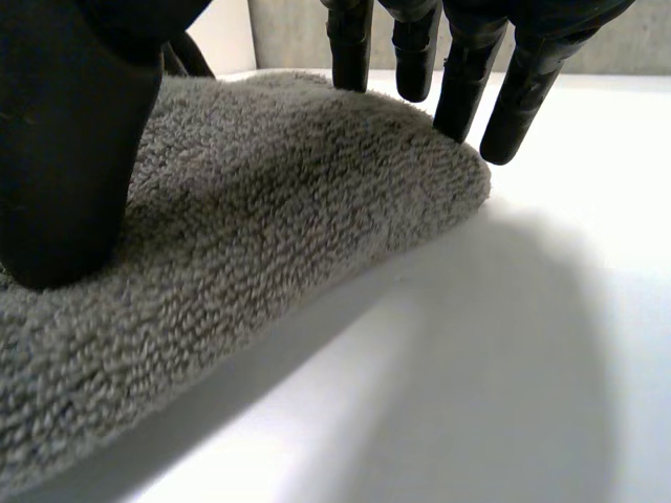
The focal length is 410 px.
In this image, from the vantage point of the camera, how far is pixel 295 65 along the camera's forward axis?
842 millimetres

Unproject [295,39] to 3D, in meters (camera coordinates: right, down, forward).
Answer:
(-0.073, -0.415, 0.817)

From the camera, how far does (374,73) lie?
70.7 cm

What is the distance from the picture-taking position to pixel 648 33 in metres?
0.510

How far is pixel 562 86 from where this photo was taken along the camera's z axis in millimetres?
498

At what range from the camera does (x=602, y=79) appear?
0.515 m

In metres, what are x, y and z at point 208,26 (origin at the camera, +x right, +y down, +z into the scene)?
(-0.233, -0.418, 0.773)

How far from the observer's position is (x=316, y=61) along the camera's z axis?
31.79 inches

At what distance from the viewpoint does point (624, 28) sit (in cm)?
52.1

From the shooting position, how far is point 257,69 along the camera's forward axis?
0.886 m

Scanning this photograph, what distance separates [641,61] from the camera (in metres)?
0.525

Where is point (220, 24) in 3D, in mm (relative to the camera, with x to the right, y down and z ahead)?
(-215, -432, 793)
